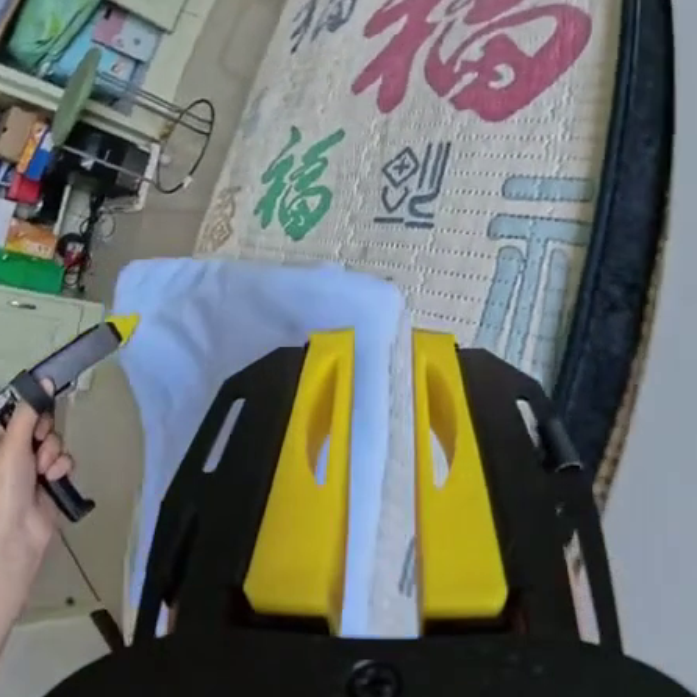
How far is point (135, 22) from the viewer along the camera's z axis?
183.4 centimetres

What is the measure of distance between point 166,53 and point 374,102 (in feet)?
7.381

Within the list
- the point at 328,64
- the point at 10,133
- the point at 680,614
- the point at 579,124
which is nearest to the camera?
the point at 680,614

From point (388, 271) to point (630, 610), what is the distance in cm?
30.6

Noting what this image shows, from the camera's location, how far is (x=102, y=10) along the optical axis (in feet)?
5.518

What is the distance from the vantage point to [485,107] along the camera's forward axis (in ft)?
1.054

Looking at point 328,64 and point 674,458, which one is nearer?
point 674,458

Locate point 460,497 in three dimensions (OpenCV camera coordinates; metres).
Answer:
(0.019, 0.026, 0.073)

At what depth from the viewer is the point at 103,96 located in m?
1.972

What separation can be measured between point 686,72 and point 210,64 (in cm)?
221.2

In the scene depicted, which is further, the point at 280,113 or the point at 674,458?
the point at 280,113

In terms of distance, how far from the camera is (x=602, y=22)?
254mm

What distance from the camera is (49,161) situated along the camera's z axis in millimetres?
1829

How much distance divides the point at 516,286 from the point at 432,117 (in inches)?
7.18

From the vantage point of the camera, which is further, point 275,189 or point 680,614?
point 275,189

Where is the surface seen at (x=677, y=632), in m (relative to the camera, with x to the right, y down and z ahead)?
(0.189, 0.167, 0.180)

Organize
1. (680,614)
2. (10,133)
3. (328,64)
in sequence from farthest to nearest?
(10,133)
(328,64)
(680,614)

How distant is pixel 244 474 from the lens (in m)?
0.080

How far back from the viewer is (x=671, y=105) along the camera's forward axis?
0.214 metres

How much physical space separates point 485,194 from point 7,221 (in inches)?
104.43

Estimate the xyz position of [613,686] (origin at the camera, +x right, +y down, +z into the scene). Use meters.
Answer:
(0.033, 0.043, 0.040)

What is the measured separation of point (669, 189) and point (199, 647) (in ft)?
1.006

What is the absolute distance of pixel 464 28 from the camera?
0.347 m
